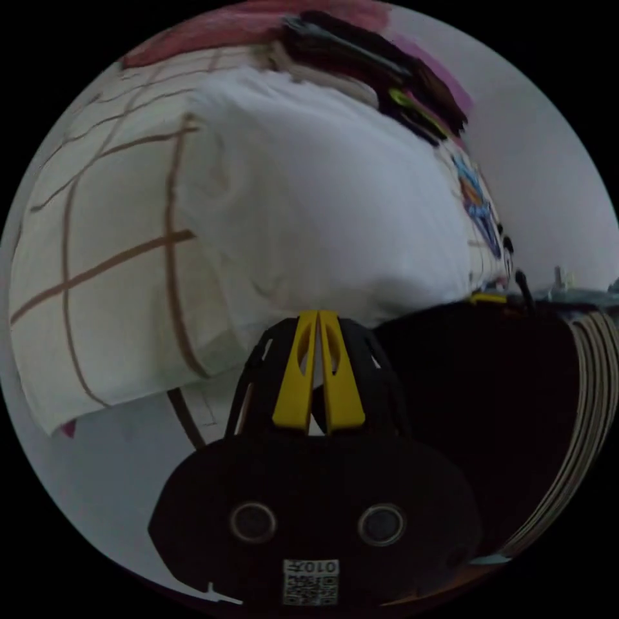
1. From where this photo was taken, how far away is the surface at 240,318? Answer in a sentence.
It's roughly 7.3 inches from the lens.
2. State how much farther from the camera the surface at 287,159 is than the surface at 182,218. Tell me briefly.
Around 1.6 inches, I think.
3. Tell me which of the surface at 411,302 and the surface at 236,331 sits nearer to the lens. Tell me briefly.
Going with the surface at 236,331.
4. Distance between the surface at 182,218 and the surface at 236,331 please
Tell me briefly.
Roughly 5.8 inches.
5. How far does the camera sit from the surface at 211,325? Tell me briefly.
Maybe 7.0 inches.
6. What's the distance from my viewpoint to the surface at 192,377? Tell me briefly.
Close to 7.1 inches.
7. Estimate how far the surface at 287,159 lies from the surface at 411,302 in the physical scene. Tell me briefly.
12.5 inches or so.
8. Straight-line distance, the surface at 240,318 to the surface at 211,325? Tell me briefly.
Looks like 1.3 inches.
